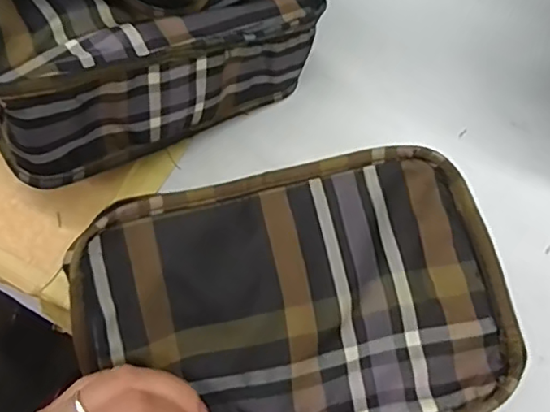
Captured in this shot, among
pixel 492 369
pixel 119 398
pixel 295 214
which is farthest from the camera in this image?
pixel 295 214

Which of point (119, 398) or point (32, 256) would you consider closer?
point (119, 398)

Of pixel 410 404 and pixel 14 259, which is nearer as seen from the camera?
pixel 410 404

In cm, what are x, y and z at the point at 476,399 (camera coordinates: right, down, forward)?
(7.8, 7.6, 23.4)

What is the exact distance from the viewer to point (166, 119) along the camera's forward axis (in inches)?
11.36

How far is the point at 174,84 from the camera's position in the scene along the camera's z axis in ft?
0.89

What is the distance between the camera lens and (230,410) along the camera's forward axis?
0.26 metres

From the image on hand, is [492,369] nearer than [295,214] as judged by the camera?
Yes

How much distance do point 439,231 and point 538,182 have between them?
0.12 metres

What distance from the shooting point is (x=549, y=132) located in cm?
36.3

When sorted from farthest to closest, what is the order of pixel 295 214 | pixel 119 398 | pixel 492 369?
pixel 295 214 > pixel 492 369 > pixel 119 398

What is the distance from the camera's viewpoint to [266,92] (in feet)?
1.10

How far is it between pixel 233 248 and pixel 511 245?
6.39 inches

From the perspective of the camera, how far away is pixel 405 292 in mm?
248

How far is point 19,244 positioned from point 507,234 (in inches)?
10.76

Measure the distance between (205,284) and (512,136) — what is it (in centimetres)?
22.0

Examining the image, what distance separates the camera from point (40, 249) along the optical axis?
0.957 ft

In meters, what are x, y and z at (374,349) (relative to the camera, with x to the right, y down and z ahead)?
(0.041, 0.061, 0.247)

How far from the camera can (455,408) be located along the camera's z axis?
0.767ft

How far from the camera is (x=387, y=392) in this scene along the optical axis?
9.48 inches

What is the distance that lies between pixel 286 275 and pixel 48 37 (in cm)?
17.1

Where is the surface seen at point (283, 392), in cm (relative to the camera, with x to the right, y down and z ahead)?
(0.2, 8.1, 24.9)
